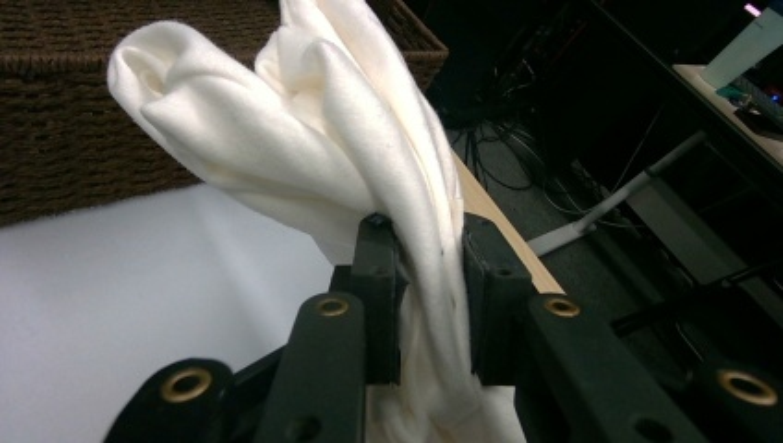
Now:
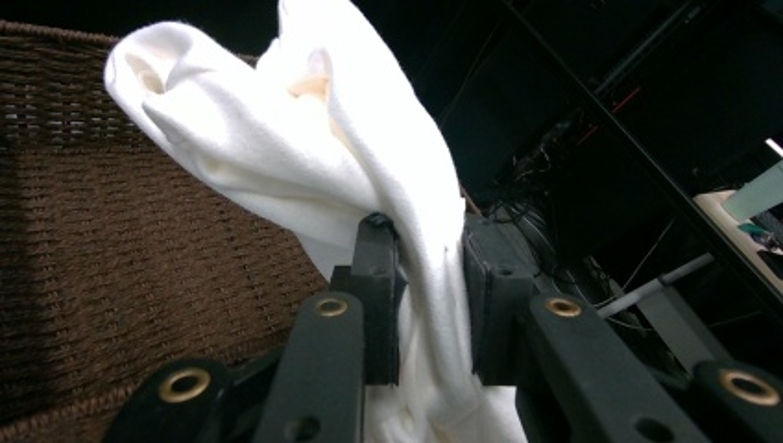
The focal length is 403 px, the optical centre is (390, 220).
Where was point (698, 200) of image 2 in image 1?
[678, 69]
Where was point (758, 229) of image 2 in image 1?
[736, 93]
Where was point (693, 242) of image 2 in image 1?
[679, 131]
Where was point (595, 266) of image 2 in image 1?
[586, 176]
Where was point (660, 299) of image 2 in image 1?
[648, 192]
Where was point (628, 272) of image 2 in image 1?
[617, 176]
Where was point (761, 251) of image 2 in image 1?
[737, 111]
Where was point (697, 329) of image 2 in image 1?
[685, 215]
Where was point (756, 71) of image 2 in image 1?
out of view
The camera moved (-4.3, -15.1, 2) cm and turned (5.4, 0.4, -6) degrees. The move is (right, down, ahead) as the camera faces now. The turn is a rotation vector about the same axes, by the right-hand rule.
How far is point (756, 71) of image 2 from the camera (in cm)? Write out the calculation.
Match in image 1: out of view, so can't triangulate
Depth by eye ≈ 119.4 cm
